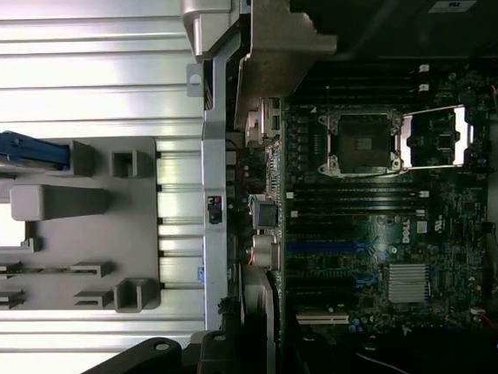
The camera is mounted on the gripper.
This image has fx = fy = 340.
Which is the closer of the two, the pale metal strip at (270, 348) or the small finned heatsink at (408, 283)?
the pale metal strip
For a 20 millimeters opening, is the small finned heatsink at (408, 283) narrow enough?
no
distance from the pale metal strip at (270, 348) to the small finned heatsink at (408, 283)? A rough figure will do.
33 centimeters
